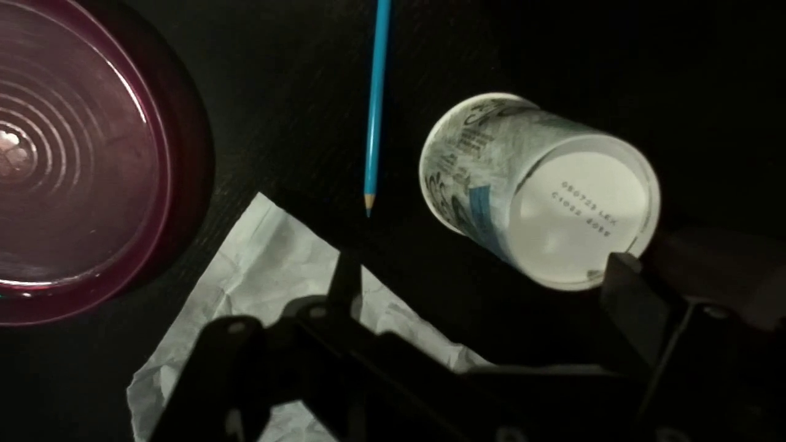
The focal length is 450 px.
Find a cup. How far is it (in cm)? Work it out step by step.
Pixel: (579, 215)
Opposite edges: (507, 263), (568, 120)
Size in pixels = √((568 − 507)² + (263 − 120)²) = 155 px
True size ≈ 6.0 cm
Distance = focal length × true size / size in pixels = 450 × 6.0 / 155 = 17.4 cm
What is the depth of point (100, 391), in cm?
29.0
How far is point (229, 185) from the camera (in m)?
0.261
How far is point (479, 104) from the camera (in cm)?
24.9
